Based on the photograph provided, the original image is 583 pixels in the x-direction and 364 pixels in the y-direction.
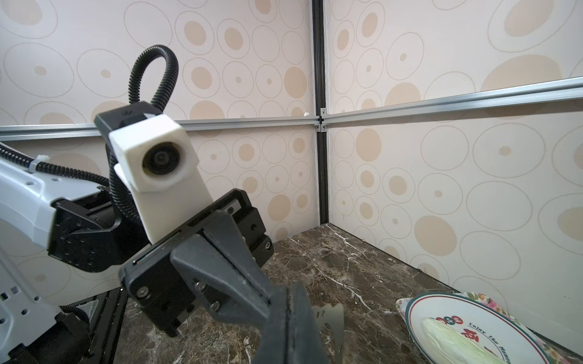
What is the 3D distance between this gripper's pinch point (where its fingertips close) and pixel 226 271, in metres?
0.04

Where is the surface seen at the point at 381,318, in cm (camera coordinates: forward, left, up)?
(44.2, -19.7, -28.1)

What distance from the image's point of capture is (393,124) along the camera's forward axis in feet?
1.99

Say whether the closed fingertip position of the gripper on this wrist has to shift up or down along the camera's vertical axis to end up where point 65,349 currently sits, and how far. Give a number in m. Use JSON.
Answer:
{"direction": "down", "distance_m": 0.173}

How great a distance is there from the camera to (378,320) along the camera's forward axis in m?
0.44

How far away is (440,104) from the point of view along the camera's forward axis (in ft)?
1.54

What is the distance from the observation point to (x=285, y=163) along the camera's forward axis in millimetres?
817

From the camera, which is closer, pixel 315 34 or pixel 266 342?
pixel 266 342

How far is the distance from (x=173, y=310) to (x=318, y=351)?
0.436 ft

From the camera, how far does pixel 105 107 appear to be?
51.9 centimetres

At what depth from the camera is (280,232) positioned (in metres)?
0.85

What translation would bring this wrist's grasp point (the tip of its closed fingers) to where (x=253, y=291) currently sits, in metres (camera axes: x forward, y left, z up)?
(0.017, 0.019, -0.006)

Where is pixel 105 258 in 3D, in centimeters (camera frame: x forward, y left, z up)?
(20.0, 18.3, -7.2)

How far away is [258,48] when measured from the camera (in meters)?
0.69

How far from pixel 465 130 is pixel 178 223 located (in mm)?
589

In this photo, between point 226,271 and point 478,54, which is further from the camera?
point 478,54

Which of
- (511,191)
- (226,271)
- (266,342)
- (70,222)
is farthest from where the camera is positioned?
(511,191)

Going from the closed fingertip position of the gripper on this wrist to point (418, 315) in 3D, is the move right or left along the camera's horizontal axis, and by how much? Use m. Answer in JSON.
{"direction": "right", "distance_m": 0.263}

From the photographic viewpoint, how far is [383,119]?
0.63 meters

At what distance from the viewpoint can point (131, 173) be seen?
102 millimetres

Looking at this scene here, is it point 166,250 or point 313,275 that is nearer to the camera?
point 166,250

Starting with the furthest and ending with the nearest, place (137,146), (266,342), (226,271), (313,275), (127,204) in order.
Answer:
(313,275), (127,204), (226,271), (137,146), (266,342)

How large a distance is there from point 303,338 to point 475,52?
603mm

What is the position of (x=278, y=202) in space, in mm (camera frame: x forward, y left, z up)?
(824, 51, -84)

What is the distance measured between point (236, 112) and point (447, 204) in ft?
2.19

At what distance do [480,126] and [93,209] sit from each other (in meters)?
0.68

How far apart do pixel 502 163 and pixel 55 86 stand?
3.272ft
